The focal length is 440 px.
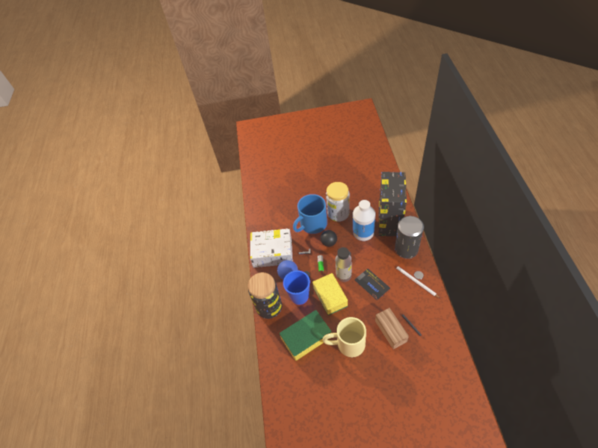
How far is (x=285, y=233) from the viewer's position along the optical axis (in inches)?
49.99

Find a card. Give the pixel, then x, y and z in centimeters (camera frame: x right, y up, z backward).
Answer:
(372, 284), at (20.2, -16.5, -120.4)

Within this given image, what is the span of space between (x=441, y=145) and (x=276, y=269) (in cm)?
89.4

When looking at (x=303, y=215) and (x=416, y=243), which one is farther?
(x=303, y=215)

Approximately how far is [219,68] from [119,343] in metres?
1.33

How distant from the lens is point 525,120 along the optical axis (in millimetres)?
2539

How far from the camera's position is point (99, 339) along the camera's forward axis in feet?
6.56

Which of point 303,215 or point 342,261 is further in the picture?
point 303,215

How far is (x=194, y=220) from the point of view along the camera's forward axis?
7.705ft

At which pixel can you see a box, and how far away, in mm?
(270, 247), 1246 mm

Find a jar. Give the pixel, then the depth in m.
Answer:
(338,201), 1.258 m

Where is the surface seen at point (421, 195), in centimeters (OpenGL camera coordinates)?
(58.8, 13.8, -209.5)

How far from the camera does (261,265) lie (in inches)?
49.78

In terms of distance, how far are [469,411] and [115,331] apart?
1.60 m

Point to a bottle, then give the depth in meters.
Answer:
(363, 221), 1.213 meters

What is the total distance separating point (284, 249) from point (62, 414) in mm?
1320

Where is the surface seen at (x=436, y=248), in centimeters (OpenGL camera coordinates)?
(63.3, -11.2, -202.0)

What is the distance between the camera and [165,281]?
214.4 centimetres

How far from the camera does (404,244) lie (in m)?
1.19

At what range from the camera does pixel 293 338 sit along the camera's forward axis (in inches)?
43.28

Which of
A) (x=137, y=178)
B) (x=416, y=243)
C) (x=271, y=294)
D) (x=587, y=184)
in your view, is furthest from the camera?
(x=137, y=178)
